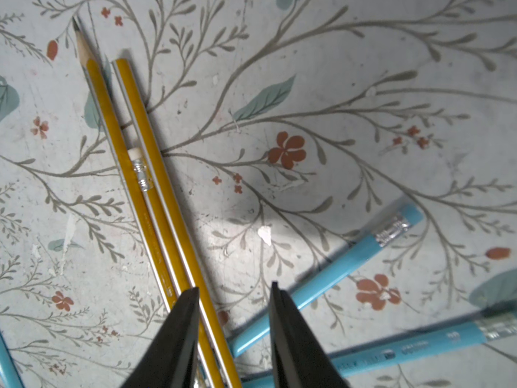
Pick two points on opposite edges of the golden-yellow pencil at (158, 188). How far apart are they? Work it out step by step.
True size ≈ 14.9 cm
Endpoints: (114, 61), (220, 364)
Size in the image = √((220 - 114)² + (364 - 61)²) = 321 px
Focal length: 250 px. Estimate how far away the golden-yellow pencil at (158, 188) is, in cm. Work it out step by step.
Distance from the camera = focal length · true size / size in the image = 250 · 14.9 / 321 = 11.6 cm
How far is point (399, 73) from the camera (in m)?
0.094
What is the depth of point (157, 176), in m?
0.116
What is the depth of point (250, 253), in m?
0.124
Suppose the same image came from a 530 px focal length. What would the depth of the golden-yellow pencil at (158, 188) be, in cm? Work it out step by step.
Distance from the camera = focal length · true size / size in the image = 530 · 14.9 / 321 = 24.6 cm
